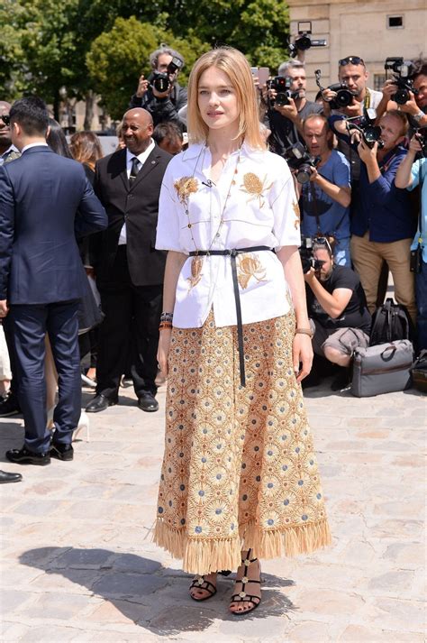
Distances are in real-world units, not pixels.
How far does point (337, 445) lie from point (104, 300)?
2189 mm

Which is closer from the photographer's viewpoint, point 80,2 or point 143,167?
point 143,167

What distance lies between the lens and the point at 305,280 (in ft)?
26.2

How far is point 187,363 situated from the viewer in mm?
4055

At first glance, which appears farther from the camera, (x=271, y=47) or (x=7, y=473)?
(x=271, y=47)

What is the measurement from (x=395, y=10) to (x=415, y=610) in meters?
26.4

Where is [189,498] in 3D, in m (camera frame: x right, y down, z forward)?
(-0.09, 0.67, 3.97)

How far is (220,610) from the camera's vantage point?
4215 mm

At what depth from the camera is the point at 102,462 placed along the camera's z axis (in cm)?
641

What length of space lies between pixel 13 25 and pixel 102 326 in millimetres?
48799

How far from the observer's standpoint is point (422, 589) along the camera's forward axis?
14.4ft

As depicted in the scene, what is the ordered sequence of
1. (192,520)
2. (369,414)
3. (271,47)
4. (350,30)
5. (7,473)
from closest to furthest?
(192,520)
(7,473)
(369,414)
(350,30)
(271,47)

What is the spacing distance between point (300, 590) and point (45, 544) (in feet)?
4.39

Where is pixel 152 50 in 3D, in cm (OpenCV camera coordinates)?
(-249, -1110, 4269)

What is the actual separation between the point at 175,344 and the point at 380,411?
147 inches

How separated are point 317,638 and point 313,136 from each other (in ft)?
18.0

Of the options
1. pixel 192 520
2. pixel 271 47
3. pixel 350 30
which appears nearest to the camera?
pixel 192 520

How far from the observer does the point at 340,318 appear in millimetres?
8359

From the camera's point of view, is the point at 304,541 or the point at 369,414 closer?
the point at 304,541

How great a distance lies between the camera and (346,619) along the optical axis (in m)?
4.11

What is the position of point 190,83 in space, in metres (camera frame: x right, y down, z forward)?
(-0.09, -0.92, 4.02)

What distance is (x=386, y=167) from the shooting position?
866 centimetres

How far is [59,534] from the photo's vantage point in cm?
517
